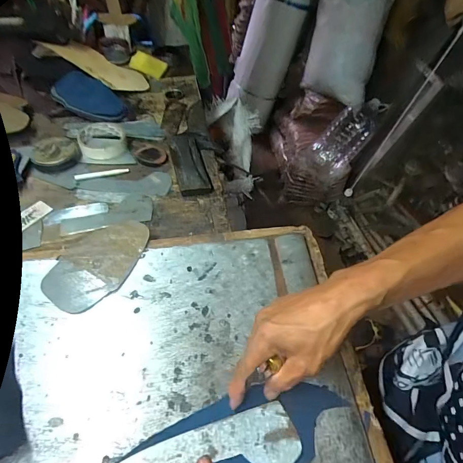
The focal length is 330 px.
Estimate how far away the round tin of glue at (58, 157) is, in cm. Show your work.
Edge pixels: (30, 154), (80, 154)
True size ≈ 8.9 cm
Size in pixels = 80 − 30 = 50 px
Depth = focal length × true size ÷ size in pixels = 330 × 8.9 ÷ 50 = 58.7 cm
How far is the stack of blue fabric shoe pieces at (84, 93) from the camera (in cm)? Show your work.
Edge pixels: (56, 82), (126, 117)
True size ≈ 17.0 cm
Size in pixels = √((126 − 56)² + (117 − 82)²) = 78 px
Depth = focal length × true size ÷ size in pixels = 330 × 17.0 ÷ 78 = 71.9 cm
